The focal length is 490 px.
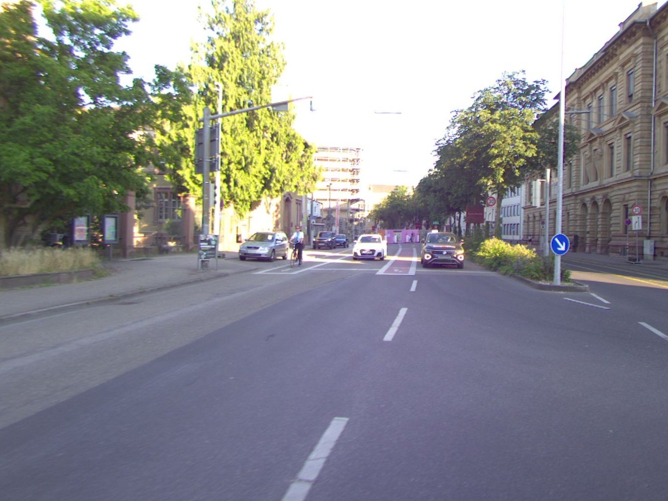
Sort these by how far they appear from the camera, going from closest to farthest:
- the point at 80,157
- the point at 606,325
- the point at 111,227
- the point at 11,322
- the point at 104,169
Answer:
the point at 606,325 → the point at 11,322 → the point at 80,157 → the point at 104,169 → the point at 111,227

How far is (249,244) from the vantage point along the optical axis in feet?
80.0

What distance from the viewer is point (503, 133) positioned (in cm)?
2257

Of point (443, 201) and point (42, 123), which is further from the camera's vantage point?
point (443, 201)

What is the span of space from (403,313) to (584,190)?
42736 mm

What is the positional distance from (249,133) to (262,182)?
459 centimetres

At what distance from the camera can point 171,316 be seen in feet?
30.0

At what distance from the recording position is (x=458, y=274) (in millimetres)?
17145

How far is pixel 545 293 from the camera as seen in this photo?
11938mm

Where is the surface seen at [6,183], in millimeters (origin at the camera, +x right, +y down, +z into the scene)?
(-8361, -1666, 13255)

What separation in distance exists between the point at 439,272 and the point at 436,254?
246cm

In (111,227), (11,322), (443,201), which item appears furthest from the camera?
(443,201)

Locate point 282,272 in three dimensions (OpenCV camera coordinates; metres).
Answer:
(-1.88, 0.78, 18.73)

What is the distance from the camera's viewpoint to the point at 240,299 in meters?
11.3

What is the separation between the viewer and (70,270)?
13.2 meters

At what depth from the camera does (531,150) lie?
889 inches

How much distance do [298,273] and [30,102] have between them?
936cm

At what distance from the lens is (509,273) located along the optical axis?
57.3 ft

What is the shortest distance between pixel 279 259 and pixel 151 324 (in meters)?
18.1

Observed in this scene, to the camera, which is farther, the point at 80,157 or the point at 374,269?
the point at 374,269

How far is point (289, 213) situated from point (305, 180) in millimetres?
11607

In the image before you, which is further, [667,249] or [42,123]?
[667,249]

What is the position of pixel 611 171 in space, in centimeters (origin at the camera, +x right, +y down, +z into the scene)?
(2343, -641, 3965)
